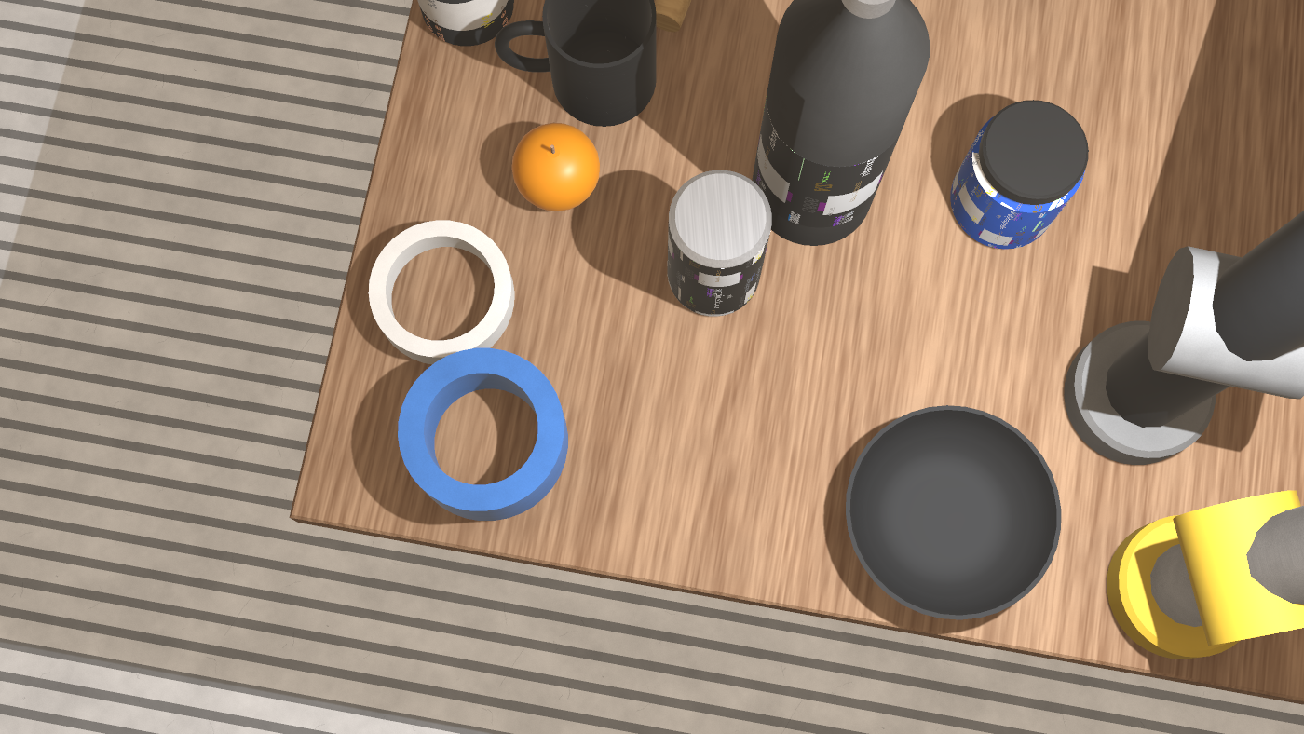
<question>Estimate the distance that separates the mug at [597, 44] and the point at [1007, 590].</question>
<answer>489 mm</answer>
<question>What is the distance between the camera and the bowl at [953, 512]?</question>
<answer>1022 mm</answer>
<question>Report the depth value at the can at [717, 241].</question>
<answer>944 mm</answer>
